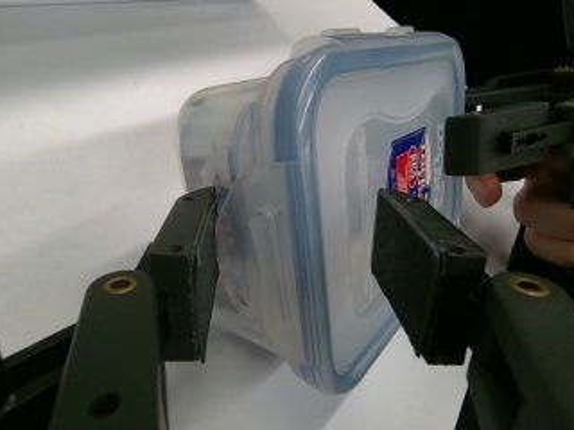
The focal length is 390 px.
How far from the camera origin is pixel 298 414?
137 millimetres

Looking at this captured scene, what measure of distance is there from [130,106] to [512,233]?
0.281m

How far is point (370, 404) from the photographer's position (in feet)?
0.511

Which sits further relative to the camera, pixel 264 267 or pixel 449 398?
pixel 449 398

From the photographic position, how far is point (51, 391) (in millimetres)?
61

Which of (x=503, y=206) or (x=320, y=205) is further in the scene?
(x=503, y=206)

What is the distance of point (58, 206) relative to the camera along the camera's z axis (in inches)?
5.12

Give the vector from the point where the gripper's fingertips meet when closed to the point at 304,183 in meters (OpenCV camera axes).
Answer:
(0.002, -0.009, -0.024)

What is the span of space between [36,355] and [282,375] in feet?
0.314

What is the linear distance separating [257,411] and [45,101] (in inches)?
5.67

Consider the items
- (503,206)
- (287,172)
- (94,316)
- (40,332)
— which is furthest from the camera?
(503,206)

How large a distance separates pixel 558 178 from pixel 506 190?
149 mm

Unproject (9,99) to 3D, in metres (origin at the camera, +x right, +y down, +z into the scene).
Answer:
(-0.107, -0.045, 0.142)

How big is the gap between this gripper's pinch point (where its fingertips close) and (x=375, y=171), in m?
0.029

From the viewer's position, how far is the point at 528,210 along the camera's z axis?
8.20 inches

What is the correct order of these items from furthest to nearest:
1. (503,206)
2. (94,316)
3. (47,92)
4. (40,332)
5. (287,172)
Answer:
(503,206) → (47,92) → (40,332) → (287,172) → (94,316)

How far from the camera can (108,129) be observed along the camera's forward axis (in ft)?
0.522

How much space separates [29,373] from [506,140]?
163mm

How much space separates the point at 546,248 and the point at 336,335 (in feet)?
0.523

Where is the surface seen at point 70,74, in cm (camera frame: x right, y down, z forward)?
(-9.5, -6.2, 16.4)

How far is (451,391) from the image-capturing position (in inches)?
7.11

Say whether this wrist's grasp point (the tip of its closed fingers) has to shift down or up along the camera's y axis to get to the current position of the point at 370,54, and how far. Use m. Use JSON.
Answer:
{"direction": "up", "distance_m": 0.043}

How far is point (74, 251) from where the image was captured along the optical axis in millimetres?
125

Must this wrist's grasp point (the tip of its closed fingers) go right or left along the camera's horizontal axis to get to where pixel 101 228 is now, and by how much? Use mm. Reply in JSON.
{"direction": "left", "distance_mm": 68}

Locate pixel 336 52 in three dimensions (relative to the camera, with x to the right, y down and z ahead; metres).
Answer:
(0.011, -0.038, 0.092)

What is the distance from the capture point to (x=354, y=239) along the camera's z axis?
112 millimetres

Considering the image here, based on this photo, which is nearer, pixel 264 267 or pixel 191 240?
pixel 191 240
